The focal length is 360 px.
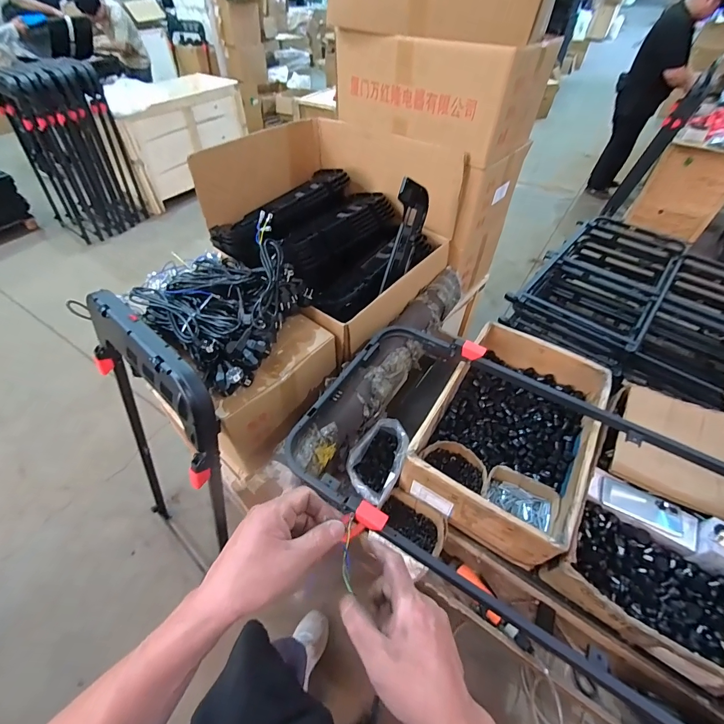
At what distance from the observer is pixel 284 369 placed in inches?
33.23

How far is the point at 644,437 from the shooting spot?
0.768 m

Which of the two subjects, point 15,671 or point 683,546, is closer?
point 683,546

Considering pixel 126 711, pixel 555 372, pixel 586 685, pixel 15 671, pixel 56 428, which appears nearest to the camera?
pixel 126 711

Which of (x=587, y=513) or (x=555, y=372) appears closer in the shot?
(x=587, y=513)

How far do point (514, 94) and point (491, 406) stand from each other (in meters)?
0.814

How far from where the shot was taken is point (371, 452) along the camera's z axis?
0.948 meters

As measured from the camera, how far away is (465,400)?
102.8 centimetres

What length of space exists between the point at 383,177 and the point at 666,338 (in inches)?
70.21

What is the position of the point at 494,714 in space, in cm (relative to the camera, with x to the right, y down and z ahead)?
(40.7, 108.0, 109.0)

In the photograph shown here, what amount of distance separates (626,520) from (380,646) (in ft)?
2.502

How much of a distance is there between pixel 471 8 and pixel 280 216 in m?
0.680

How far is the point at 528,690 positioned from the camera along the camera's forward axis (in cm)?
114.9

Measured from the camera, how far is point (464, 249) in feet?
3.893

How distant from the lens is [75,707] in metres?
0.293

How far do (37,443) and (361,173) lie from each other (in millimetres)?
1901

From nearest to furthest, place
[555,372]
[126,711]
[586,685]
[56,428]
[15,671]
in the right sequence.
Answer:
[126,711] < [586,685] < [555,372] < [15,671] < [56,428]

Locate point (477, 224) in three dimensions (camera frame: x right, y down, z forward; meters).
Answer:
(0.373, -0.446, 1.151)

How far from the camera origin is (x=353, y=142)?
119.3cm

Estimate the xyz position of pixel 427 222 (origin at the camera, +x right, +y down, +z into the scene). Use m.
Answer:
(0.222, -0.471, 1.204)

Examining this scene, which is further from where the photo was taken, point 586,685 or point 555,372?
point 555,372

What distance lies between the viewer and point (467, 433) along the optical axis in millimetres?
988

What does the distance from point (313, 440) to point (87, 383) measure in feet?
5.111
